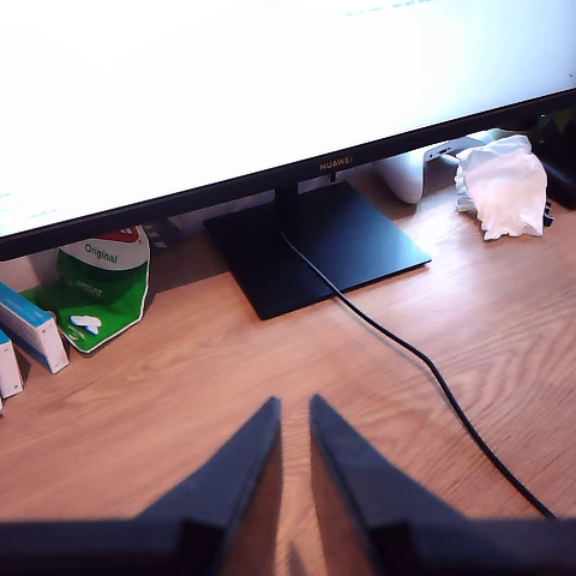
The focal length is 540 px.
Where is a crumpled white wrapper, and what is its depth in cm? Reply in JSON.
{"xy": [504, 186], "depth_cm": 57.4}
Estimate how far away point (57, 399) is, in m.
0.44
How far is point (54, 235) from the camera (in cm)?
41.5
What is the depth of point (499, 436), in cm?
38.6
